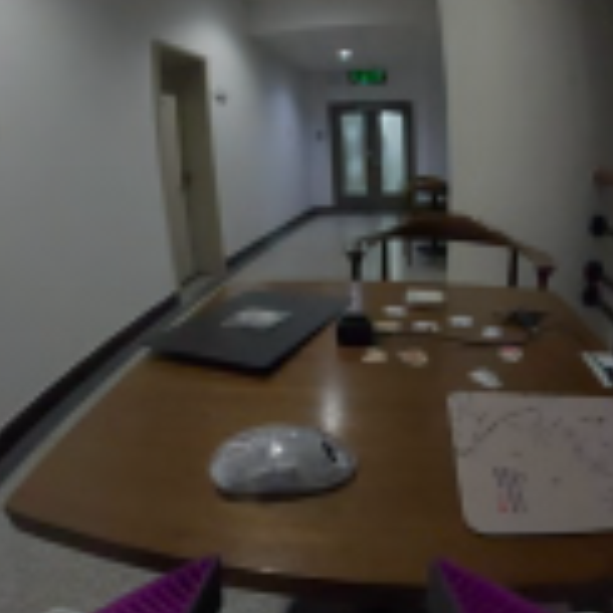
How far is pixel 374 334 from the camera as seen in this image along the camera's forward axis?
24.77 inches

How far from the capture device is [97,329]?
8.035ft

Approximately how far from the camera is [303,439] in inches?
14.74

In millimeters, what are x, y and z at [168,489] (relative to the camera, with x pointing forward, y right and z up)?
(355, -126, -158)

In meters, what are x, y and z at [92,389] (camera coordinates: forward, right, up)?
(2.224, -1.196, -0.407)

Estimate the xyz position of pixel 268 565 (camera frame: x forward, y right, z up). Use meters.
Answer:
(0.270, -0.028, -0.179)

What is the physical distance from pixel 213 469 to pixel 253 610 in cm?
82.6

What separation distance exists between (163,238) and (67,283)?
107.4 centimetres

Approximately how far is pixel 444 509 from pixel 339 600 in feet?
0.365

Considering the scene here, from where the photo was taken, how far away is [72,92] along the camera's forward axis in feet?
6.509

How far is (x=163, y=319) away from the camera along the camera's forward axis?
318.5 cm

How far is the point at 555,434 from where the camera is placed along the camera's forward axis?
383 millimetres

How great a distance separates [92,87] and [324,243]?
3.580 m

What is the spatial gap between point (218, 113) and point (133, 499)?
4.155 meters

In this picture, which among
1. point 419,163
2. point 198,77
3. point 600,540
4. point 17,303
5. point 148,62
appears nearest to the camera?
point 600,540

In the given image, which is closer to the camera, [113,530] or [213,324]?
[113,530]

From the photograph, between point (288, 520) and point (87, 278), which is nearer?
point (288, 520)

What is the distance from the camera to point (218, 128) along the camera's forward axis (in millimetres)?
3913

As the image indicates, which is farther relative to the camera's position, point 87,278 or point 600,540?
point 87,278

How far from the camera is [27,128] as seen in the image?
1719mm

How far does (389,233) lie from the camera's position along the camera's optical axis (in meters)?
1.569

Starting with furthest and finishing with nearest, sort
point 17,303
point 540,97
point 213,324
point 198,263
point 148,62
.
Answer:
point 198,263, point 148,62, point 17,303, point 540,97, point 213,324

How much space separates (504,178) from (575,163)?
311 millimetres
